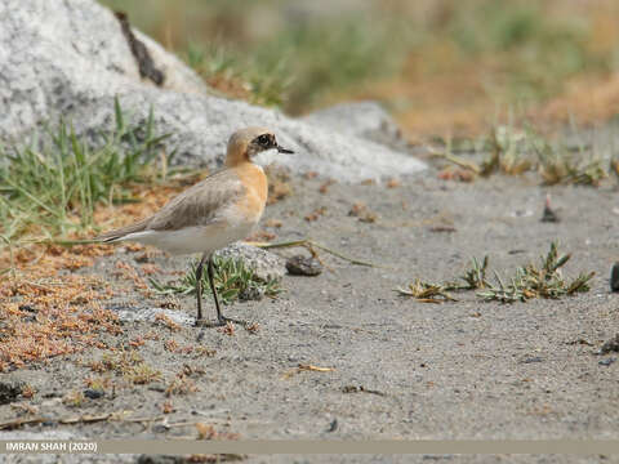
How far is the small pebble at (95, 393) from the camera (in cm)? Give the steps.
Edges: (83, 393), (105, 393)
Physical size ≈ 10.4 cm
Size in pixels = 105 - 83 = 22 px
Focal length ≈ 1910 px
Depth = focal length * physical size / size in pixels = 1910 * 10.4 / 22 = 902.9 cm
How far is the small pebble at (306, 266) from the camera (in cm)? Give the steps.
Edges: (285, 263), (322, 267)
Physical size ≈ 25.4 cm
Size in pixels = sqrt((322 - 285)^2 + (267 - 263)^2) = 37 px
Depth = focal length * physical size / size in pixels = 1910 * 25.4 / 37 = 1311.2 cm
